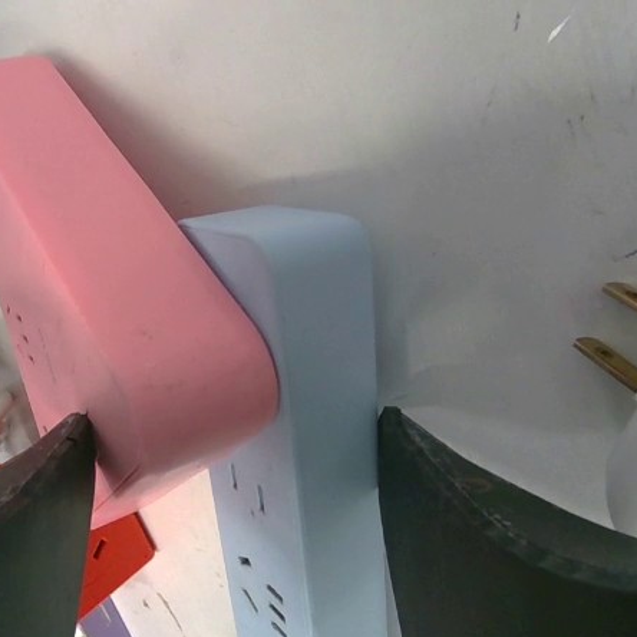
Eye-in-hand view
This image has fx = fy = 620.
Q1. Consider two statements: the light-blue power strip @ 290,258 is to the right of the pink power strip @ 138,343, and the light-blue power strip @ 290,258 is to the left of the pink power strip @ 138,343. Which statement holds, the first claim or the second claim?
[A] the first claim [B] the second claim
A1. [A]

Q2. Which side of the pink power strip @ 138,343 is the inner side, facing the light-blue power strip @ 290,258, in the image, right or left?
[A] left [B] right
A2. [B]

